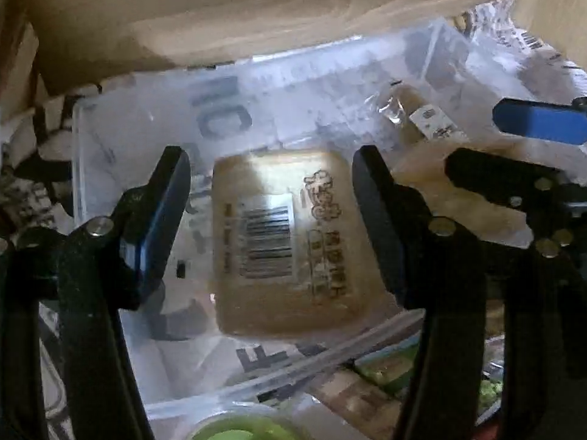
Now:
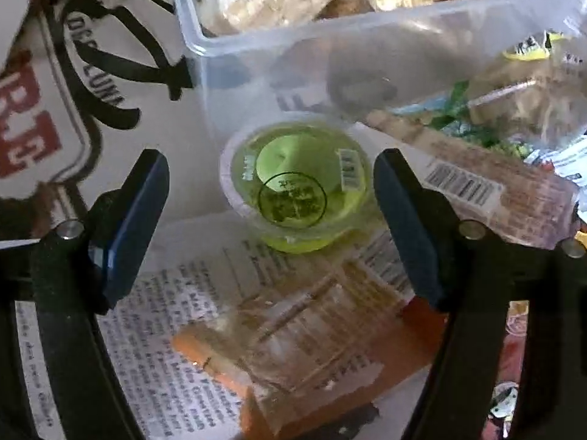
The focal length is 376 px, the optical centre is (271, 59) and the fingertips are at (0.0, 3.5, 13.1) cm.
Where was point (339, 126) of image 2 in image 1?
[284, 408]
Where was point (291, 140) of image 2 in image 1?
[228, 436]
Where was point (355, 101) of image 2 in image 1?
[320, 344]
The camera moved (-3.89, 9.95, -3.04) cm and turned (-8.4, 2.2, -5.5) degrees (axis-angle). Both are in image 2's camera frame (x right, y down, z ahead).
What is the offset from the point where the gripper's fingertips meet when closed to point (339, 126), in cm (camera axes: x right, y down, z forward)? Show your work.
In image 1: (284, 408)
Lens distortion: too large to triangulate
Depth by eye ≈ 14.1 cm
Right of the camera = (x - centre x) · depth / focal length = (339 - 271) · 14.1 / 376 = 2.5 cm
Down from the camera = (y - centre y) · depth / focal length = (126 - 59) · 14.1 / 376 = 2.5 cm
Offset = (right, down, depth) - fingertips = (2.5, 2.5, 14.1) - (0.0, 3.5, 13.1) = (2.5, -1.0, 1.0) cm
Would closing now pinch that exact spot? maybe
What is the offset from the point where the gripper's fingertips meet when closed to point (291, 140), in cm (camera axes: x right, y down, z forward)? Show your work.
In image 1: (228, 436)
Lens distortion: too large to triangulate
Depth by eye ≈ 13.6 cm
Right of the camera = (x - centre x) · depth / focal length = (291 - 271) · 13.6 / 376 = 0.7 cm
Down from the camera = (y - centre y) · depth / focal length = (140 - 59) · 13.6 / 376 = 2.9 cm
Offset = (right, down, depth) - fingertips = (0.7, 2.9, 13.6) - (0.0, 3.5, 13.1) = (0.7, -0.6, 0.5) cm
Would closing now pinch that exact spot? maybe
